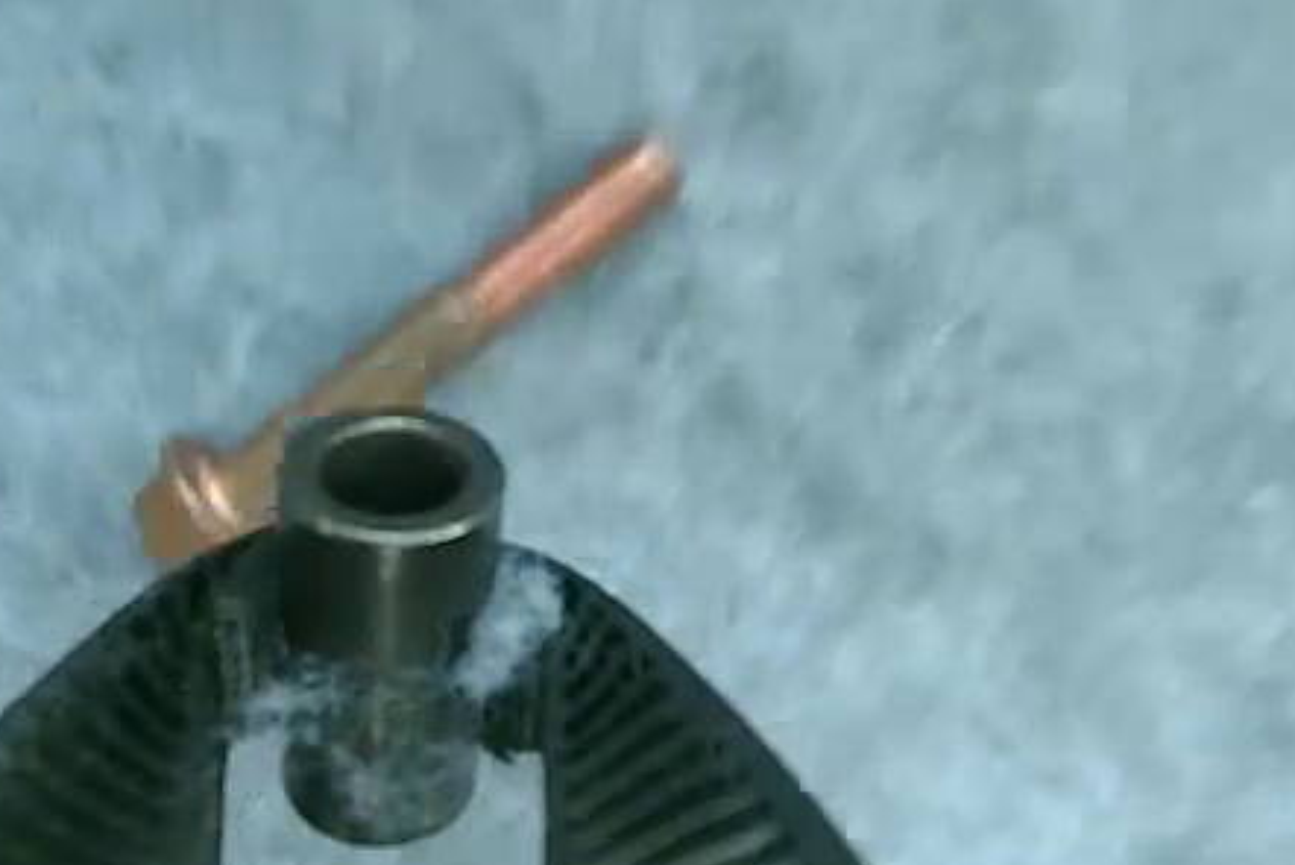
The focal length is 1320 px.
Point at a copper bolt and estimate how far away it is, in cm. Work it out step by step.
Pixel: (470, 288)
Edge pixels: (141, 531), (678, 180)
Size in the image = sqrt((678 - 141)**2 + (531 - 180)**2) = 642 px
Physical size ~ 7.5 cm
Depth = focal length * physical size / size in the image = 1320 * 7.5 / 642 = 15.4 cm
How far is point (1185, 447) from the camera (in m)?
0.15
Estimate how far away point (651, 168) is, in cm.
14.8
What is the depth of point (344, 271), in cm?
15.9
